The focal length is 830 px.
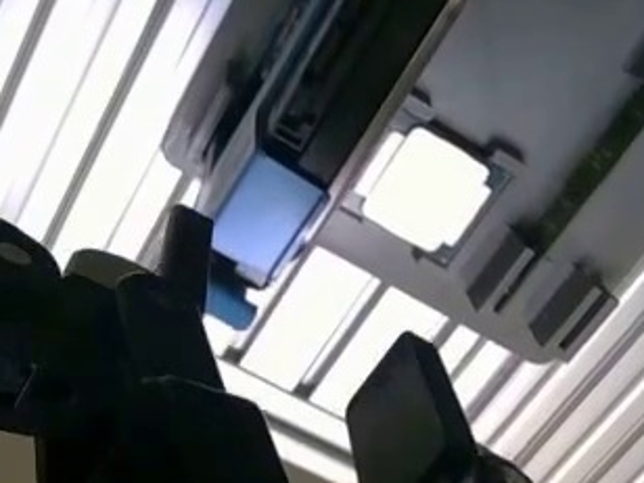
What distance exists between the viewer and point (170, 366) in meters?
0.100

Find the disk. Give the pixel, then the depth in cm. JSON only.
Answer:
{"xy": [346, 38], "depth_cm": 19.0}

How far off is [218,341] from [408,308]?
0.090 metres

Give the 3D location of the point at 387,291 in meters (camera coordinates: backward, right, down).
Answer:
(-0.381, 0.030, 0.024)

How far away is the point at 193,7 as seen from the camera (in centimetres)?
33.1

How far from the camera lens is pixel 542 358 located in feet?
1.280

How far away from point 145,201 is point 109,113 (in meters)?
0.040

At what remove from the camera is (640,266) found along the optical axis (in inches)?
15.17

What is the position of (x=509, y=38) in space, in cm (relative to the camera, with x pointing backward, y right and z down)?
(-33.8, 7.2, -7.8)

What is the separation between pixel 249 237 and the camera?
199 mm

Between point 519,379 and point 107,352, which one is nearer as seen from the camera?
point 107,352

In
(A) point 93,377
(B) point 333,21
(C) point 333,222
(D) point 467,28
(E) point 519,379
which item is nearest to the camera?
(A) point 93,377

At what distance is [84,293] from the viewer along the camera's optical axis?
0.108 m

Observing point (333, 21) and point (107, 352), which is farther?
point (333, 21)

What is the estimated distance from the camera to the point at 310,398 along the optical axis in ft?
1.310

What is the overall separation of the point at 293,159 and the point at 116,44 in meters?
0.167

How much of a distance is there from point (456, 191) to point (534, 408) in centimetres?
13.2

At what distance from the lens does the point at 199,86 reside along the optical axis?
33.8 cm
